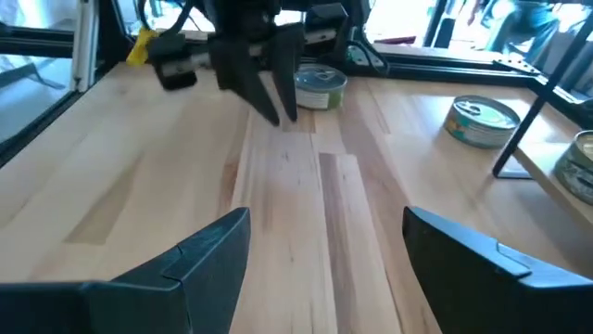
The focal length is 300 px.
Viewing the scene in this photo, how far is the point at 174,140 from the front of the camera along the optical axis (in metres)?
0.346

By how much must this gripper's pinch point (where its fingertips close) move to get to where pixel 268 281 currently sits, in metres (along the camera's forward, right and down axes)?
(0.117, -0.036, 0.067)

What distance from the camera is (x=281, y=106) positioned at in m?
0.423

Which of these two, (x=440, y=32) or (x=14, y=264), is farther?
(x=440, y=32)

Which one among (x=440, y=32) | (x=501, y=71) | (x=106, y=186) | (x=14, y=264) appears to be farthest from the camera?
(x=440, y=32)

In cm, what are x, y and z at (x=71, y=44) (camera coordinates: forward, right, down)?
(49.5, -38.4, -20.4)

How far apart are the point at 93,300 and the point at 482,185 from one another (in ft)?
1.218

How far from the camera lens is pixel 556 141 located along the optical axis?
1.358ft

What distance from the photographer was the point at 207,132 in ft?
1.194

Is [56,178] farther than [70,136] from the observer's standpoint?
No

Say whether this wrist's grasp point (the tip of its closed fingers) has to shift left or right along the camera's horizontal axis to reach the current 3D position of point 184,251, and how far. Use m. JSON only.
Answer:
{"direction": "left", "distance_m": 0.038}

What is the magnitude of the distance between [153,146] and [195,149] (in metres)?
0.048

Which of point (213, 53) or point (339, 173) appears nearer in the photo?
point (213, 53)

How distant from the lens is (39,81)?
1.386 feet

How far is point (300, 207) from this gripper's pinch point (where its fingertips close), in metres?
0.178

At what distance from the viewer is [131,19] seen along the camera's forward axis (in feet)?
1.592

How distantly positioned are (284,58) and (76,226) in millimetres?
225

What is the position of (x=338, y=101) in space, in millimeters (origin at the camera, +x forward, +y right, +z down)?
(433, 52, -95)

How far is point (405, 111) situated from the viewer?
44.4 centimetres

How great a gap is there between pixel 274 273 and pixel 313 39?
8.92 inches

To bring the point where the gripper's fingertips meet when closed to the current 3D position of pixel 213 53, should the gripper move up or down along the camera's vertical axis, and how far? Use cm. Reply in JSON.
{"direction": "up", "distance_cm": 11.3}

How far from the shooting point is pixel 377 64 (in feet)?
1.693

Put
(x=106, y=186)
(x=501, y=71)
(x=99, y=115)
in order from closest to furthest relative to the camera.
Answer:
(x=106, y=186) < (x=99, y=115) < (x=501, y=71)

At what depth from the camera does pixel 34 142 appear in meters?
0.323

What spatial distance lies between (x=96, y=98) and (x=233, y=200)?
0.272m

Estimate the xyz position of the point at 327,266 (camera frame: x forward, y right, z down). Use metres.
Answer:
(0.240, 0.020, 0.079)

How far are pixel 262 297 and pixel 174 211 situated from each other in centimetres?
11.4
